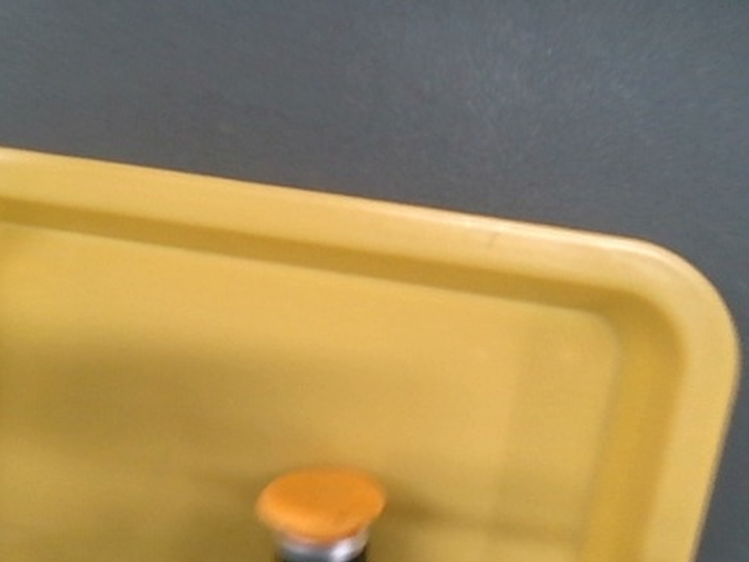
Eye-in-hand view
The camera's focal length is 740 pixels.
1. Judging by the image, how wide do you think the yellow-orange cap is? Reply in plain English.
The yellow-orange cap: about 38 mm.
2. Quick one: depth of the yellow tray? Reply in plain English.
248 mm.
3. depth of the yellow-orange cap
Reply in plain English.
That's 225 mm.
